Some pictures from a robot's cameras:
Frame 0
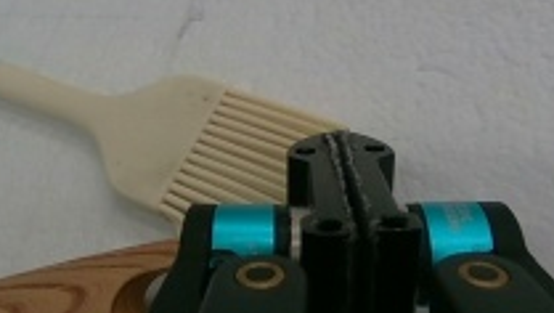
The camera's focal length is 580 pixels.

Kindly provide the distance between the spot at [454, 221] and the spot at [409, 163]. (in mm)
37mm

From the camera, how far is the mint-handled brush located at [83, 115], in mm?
135mm

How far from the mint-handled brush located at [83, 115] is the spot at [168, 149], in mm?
28mm

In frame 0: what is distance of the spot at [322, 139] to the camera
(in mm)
102mm

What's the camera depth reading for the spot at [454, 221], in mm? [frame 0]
76mm

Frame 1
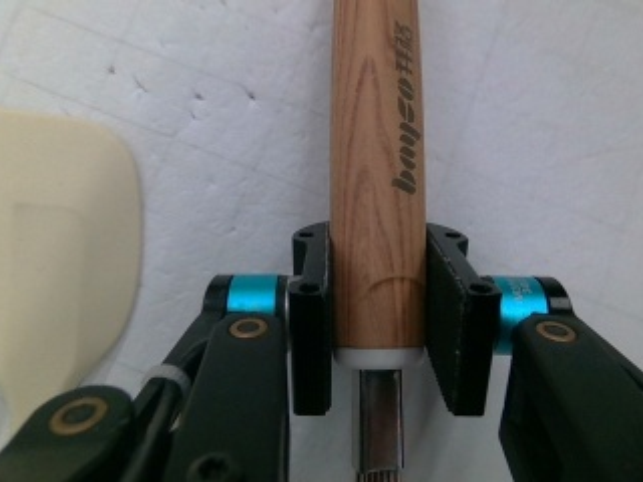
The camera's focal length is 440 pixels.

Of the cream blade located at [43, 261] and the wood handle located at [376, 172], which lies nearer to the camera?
the wood handle

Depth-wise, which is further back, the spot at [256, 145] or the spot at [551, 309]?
the spot at [256, 145]

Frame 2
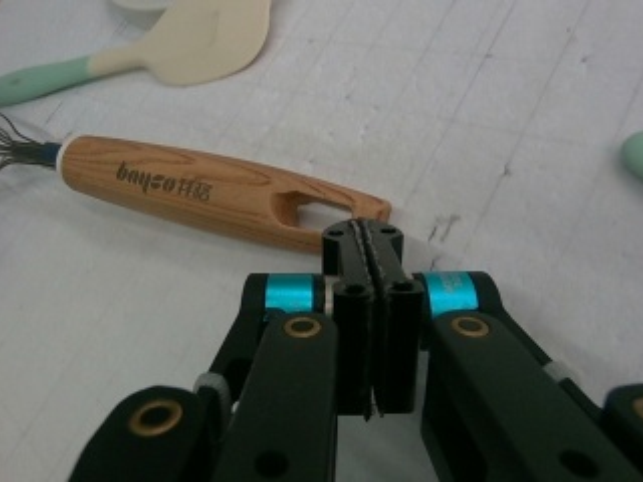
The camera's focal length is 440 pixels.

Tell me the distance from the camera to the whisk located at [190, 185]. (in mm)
129mm

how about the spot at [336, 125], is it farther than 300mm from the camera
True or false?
false

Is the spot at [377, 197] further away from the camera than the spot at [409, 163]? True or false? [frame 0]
false

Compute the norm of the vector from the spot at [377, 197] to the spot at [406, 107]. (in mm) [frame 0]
46mm

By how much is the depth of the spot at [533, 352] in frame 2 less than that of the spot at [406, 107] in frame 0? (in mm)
50mm

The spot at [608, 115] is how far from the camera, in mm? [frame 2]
105mm

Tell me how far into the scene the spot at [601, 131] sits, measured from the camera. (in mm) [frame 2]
104mm

